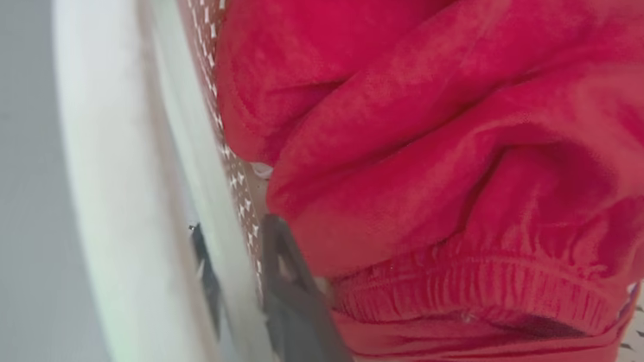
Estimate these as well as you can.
- What's the camera depth reading for the point at (61, 350)? I need it in metres.
- 0.399 m.
- How far is the point at (3, 144) from where the picture was taken? I need it in metres.
- 0.410 m.
- Give me the depth of the point at (22, 262). I need it in metres.
- 0.402 m.
- Compute the depth of the point at (7, 235) in camera coordinates. I need it in metres.
- 0.402 m.
